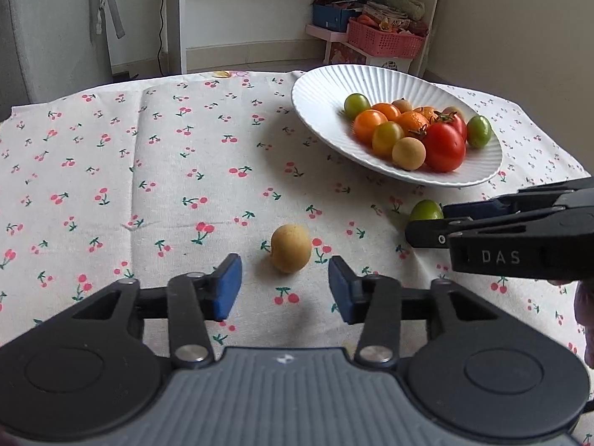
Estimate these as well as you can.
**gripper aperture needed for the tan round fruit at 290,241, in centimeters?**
My estimate is 2.2 centimetres.

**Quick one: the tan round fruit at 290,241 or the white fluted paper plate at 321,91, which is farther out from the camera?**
The white fluted paper plate is the farther one.

